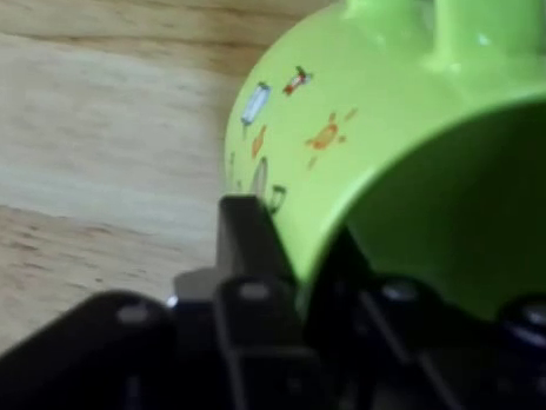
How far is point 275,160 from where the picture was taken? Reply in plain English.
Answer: Around 17.1 centimetres.
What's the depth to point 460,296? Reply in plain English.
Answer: 23.0 centimetres from the camera.
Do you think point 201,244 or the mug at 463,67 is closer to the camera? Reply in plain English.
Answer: The mug at 463,67 is closer.
